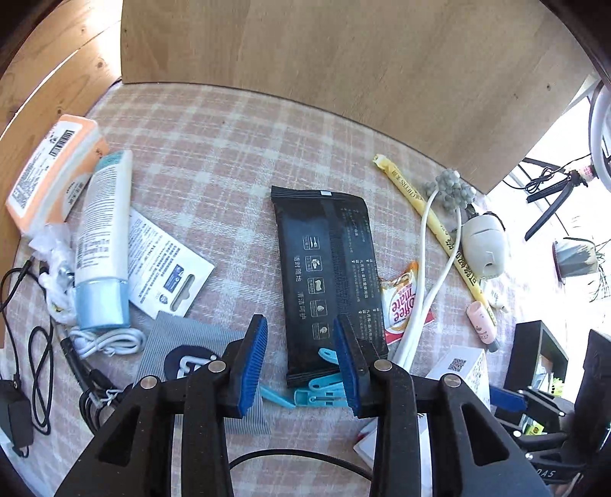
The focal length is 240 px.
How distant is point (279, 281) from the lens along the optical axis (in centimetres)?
14.5

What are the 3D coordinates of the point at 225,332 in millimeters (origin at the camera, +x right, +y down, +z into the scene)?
(-44, 43, 127)

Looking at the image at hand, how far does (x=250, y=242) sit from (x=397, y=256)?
4.34 inches

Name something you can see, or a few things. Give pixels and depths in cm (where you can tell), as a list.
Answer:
- black wipes packet (328, 275): 14.1 cm
- wooden board (344, 77): 19.3 cm
- white-blue tube (103, 237): 11.4 cm
- orange-white pack (50, 168)
- grey ribbed cloth (183, 340): 11.8 cm

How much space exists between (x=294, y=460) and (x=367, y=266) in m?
0.142

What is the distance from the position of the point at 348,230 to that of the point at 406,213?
7.0 centimetres

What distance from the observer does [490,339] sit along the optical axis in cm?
17.4

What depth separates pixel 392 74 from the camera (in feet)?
0.582

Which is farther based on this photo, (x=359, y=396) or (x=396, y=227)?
(x=396, y=227)

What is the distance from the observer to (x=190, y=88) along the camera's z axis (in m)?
0.171

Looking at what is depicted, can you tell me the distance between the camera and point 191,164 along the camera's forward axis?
0.495 feet

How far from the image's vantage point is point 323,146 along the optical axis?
0.184 meters

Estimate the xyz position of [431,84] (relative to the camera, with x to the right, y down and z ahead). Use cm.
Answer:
(14.3, -19.2, 17.4)

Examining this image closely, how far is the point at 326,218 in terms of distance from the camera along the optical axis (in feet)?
0.497

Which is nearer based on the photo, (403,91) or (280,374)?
(280,374)

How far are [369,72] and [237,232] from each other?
0.216 m

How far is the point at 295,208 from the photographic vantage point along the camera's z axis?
14.9 centimetres

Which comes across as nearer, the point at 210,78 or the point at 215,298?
the point at 215,298
